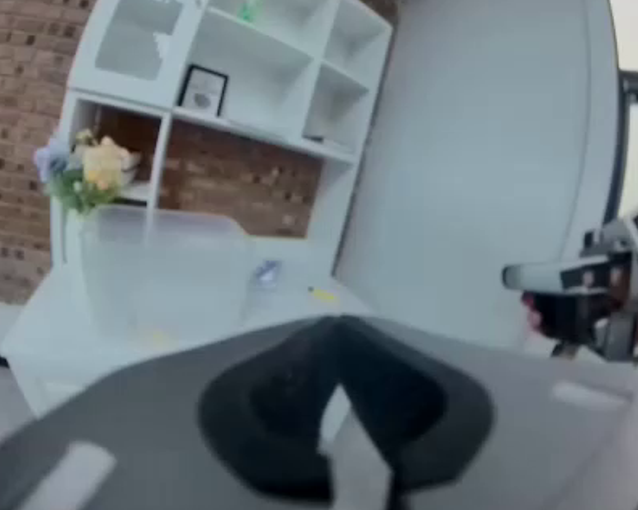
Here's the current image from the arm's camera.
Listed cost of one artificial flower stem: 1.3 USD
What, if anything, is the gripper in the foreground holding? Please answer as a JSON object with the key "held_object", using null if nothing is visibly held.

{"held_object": null}

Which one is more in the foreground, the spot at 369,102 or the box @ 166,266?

It's the box @ 166,266.

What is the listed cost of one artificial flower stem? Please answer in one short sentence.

The listed cost of one artificial flower stem is 1.3 USD.

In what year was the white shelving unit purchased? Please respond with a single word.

Unknown

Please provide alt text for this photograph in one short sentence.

A tilted view of a white shelving unit with flowers and a translucent container against a brick-patterned wall.

